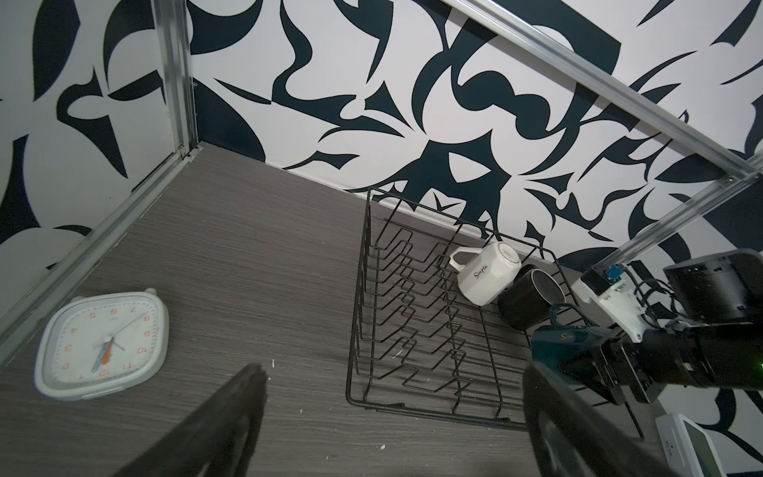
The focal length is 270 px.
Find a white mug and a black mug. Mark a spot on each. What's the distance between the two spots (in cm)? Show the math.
White mug: pixel (488, 272), depth ≈ 49.8 cm
Black mug: pixel (525, 300), depth ≈ 51.3 cm
Difference across the image ≈ 9.3 cm
Depth difference = 51.3 - 49.8 = 1.5 cm
Straight-line distance = sqrt(difference across the image^2 + depth difference^2) = sqrt(9.3^2 + 1.5^2) = 9.4 cm
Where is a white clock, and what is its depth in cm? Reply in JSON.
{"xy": [101, 350], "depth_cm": 27.4}
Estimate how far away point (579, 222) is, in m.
0.764
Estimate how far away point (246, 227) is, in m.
0.473
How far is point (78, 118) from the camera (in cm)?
34.8
